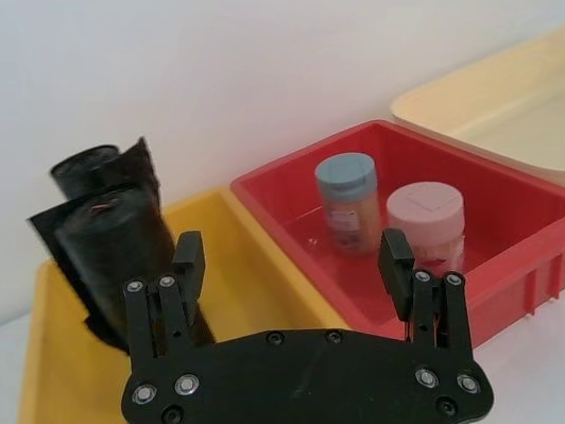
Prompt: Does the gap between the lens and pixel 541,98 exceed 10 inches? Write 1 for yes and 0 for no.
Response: 1

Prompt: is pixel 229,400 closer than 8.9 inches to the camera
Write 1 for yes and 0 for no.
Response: 1

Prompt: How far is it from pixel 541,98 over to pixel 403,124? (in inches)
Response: 10.3 inches

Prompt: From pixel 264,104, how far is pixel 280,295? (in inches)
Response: 9.0 inches

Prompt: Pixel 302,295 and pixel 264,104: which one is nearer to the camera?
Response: pixel 302,295

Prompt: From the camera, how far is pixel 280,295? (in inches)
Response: 12.7 inches

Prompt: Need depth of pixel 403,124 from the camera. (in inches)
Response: 16.2 inches

